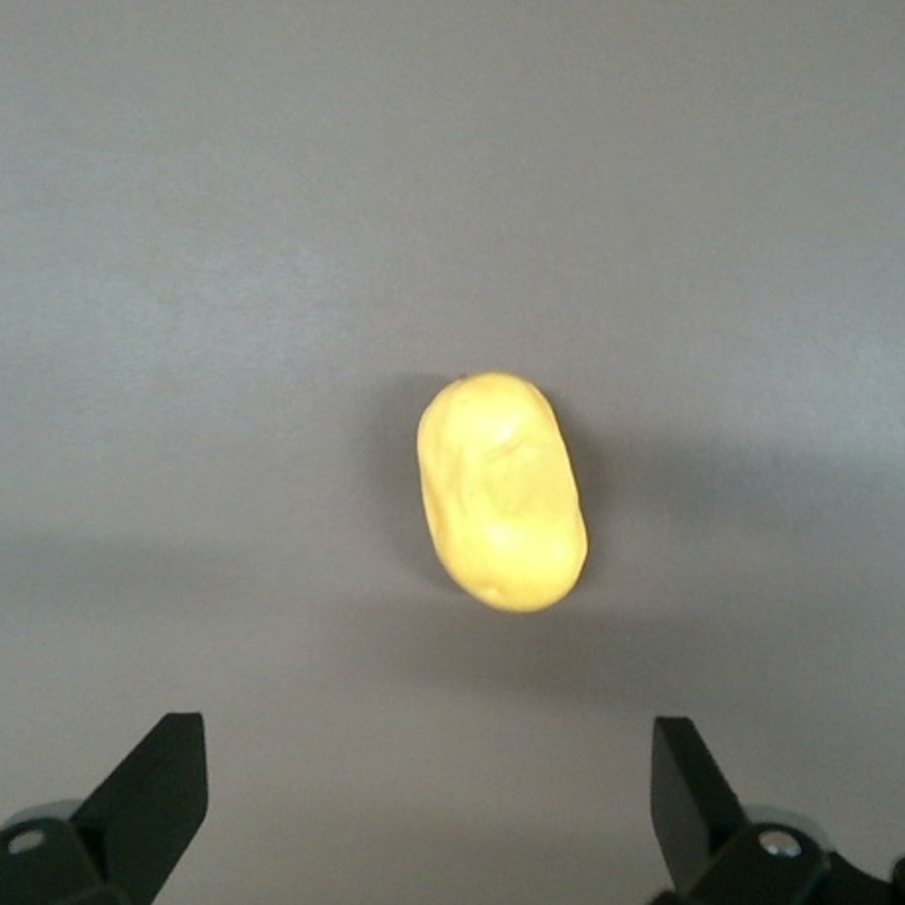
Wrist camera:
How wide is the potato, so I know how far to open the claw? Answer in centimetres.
About 5.4 centimeters.
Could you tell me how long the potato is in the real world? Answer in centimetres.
About 8.7 centimeters.
